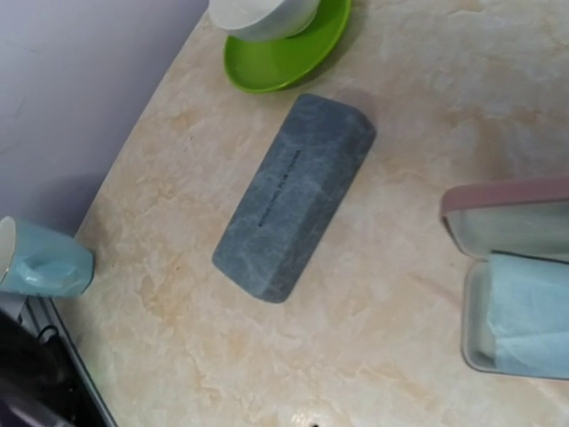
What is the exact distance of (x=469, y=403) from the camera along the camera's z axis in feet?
0.832

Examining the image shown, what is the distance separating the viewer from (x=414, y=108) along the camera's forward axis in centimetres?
33.6

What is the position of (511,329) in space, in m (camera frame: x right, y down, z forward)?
(0.138, 0.069, 0.248)

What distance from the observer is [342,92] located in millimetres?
382

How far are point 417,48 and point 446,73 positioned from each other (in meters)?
0.039

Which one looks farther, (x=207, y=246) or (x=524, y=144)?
(x=207, y=246)

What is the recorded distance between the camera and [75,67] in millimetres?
526

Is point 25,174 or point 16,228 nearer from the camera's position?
point 16,228

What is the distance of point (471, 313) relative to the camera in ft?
0.869

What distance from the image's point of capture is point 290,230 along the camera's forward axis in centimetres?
32.9

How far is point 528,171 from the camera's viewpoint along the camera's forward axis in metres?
0.273

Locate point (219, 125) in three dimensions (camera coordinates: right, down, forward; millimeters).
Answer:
(-63, -91, 465)

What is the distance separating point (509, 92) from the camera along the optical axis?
29.3 centimetres

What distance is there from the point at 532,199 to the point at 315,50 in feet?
0.902

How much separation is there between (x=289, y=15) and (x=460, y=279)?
25.6 centimetres

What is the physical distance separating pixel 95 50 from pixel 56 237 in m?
0.240

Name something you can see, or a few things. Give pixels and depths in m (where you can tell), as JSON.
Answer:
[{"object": "green plate", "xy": [284, 53], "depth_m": 0.432}, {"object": "blue cup", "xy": [44, 262], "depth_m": 0.462}, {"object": "light-blue cloth", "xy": [533, 311], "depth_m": 0.242}, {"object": "open pink case", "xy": [477, 310], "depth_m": 0.263}, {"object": "white bowl", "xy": [262, 13]}]

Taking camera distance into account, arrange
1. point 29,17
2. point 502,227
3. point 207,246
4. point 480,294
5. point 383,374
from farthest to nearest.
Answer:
1. point 29,17
2. point 207,246
3. point 383,374
4. point 480,294
5. point 502,227
